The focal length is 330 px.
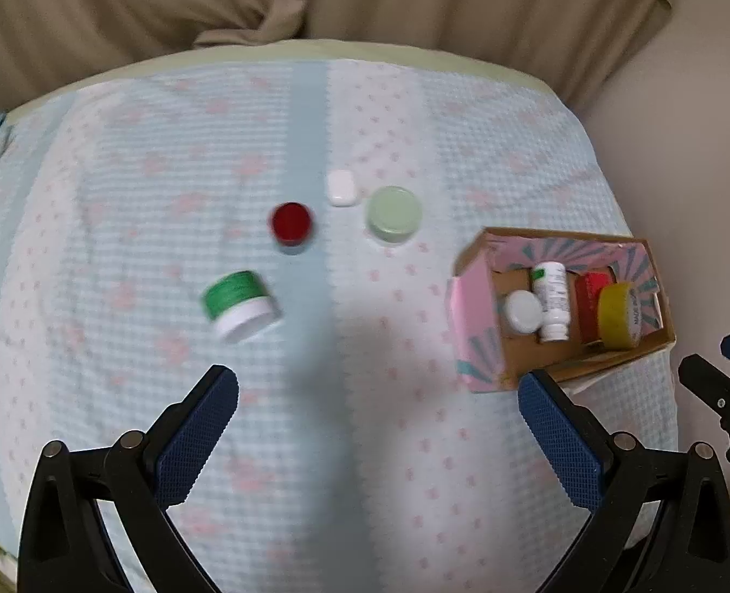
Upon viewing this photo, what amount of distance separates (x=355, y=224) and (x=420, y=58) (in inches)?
18.33

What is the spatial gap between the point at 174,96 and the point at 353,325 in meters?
0.53

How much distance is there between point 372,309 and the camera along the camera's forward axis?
0.38m

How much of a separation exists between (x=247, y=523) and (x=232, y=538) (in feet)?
0.09

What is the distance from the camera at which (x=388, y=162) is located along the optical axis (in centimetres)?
45.8

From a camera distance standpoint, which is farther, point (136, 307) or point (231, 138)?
point (231, 138)

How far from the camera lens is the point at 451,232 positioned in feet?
1.43

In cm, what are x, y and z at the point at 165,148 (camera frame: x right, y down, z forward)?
(-31.6, -22.6, 42.0)

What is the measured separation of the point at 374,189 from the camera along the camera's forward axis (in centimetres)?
43.9

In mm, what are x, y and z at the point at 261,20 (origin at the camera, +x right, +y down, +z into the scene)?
(-239, -602, 526)

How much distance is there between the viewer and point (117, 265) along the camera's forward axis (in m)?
0.35

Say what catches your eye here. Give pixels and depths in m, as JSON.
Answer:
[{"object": "white oval case", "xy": [342, 188], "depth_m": 0.425}, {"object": "red-capped small jar", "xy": [291, 225], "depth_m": 0.375}, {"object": "tabletop", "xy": [380, 106], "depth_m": 0.497}, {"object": "pale green lidded jar", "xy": [393, 213], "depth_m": 0.399}]

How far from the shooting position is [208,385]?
9.1 cm

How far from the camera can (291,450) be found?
31.6 centimetres

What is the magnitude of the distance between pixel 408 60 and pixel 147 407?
747 mm

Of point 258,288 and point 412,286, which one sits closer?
point 258,288

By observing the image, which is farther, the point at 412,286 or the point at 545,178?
the point at 545,178

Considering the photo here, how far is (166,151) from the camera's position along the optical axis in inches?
16.49
